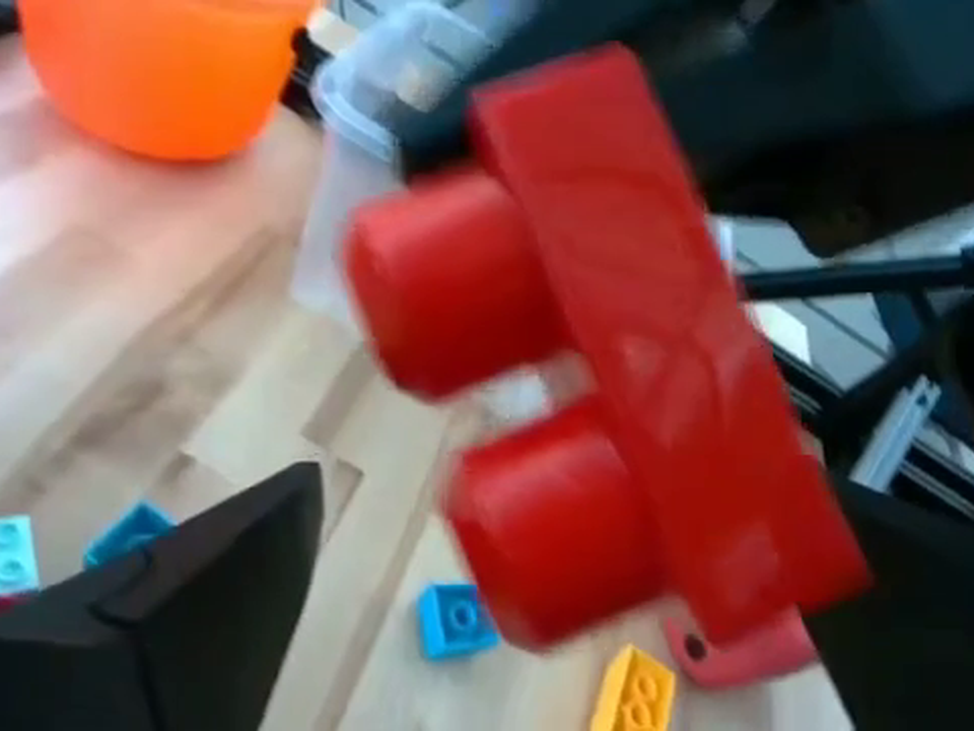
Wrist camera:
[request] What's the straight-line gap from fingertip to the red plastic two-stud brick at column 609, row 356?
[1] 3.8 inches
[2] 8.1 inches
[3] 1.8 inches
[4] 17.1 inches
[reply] 3
